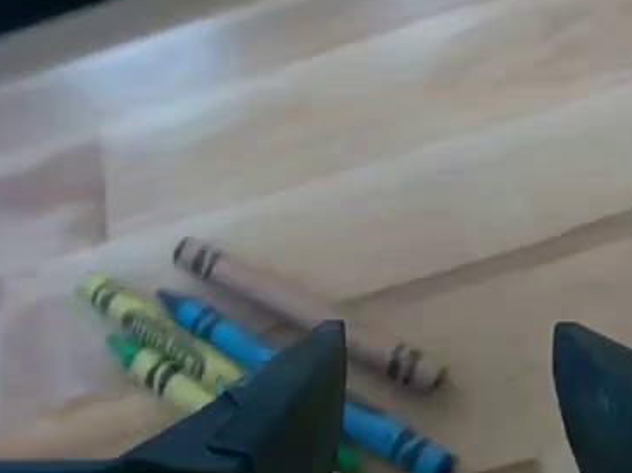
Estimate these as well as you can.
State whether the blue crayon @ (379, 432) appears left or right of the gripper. Left!
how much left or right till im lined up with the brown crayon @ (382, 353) 1.5 centimeters to the left, approximately.
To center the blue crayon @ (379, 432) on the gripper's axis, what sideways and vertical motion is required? Shift 1.5 centimeters to the left and 3.0 centimeters down.
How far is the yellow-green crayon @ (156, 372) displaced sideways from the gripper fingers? About 7.4 centimeters to the left, I think.
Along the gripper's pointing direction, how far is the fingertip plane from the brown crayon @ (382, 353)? Close to 2.7 centimeters.
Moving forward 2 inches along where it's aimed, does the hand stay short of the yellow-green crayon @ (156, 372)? No.
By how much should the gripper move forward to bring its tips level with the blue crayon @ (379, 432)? Approx. 1.2 centimeters.
